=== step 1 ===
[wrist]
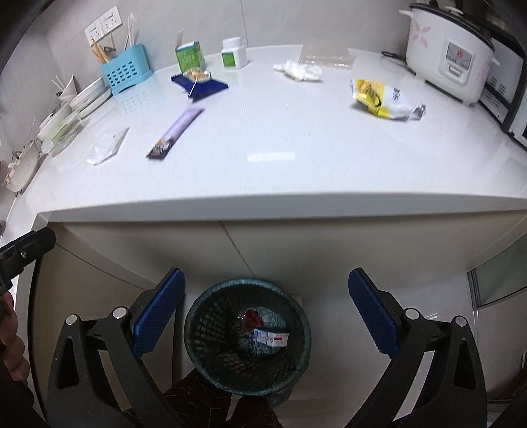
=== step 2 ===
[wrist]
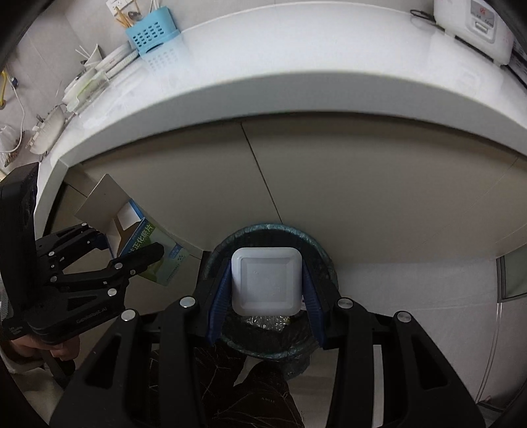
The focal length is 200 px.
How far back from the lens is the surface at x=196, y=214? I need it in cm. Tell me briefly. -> Around 45.6 centimeters.
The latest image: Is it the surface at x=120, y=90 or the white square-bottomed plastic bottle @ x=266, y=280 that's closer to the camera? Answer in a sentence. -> I'd say the white square-bottomed plastic bottle @ x=266, y=280.
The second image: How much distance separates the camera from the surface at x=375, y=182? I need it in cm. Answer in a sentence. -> That's 24.3 centimeters.
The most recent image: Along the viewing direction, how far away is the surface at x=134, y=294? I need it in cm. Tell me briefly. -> Roughly 49.6 centimeters.
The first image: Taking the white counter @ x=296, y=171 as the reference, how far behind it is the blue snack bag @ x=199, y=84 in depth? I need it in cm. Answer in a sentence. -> That's about 8.2 centimeters.
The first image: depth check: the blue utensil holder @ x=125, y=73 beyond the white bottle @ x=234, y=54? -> Yes
